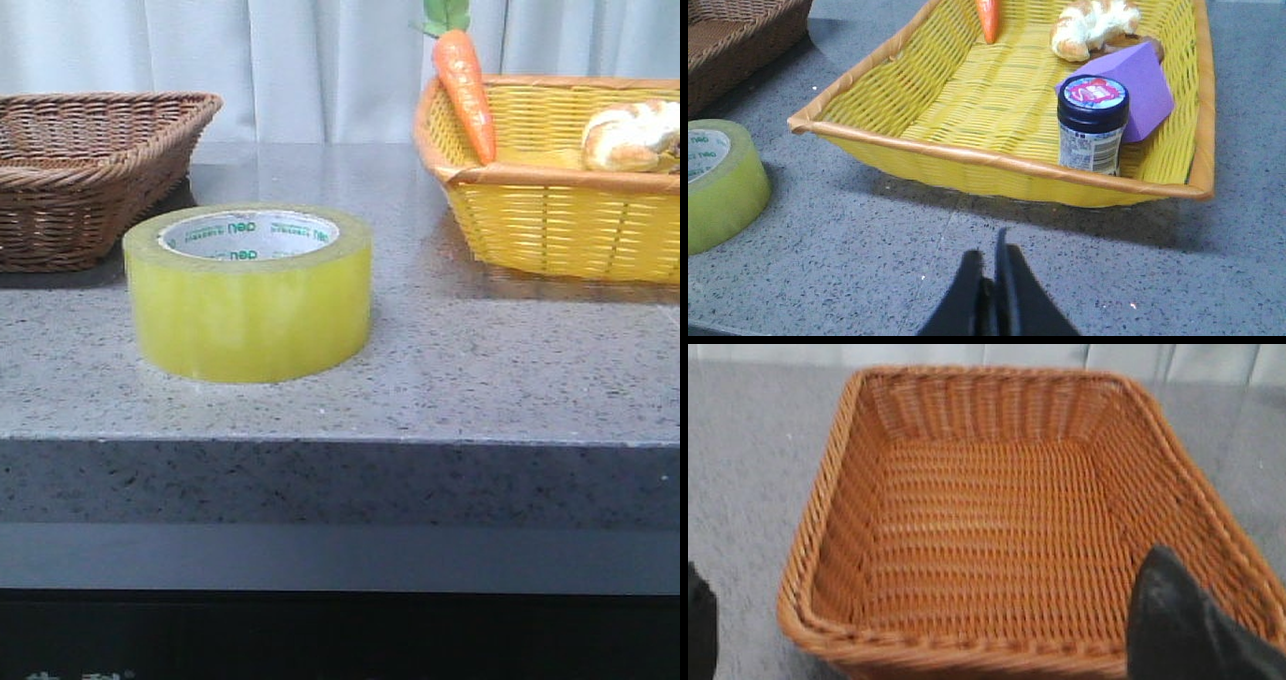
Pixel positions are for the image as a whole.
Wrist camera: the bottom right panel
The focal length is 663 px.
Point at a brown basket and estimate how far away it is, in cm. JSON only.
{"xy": [1024, 535], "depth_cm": 45.3}
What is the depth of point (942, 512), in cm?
47.3
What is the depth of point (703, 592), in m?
0.10
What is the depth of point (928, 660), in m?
0.28
